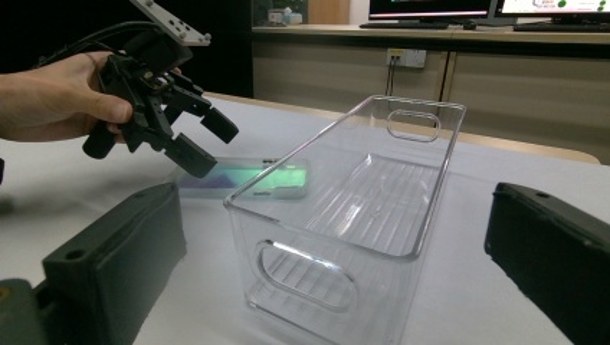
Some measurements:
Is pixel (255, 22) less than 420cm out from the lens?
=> yes
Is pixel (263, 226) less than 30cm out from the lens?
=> yes
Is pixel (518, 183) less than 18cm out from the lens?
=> no
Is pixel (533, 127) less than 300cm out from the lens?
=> yes
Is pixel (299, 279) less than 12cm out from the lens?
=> no
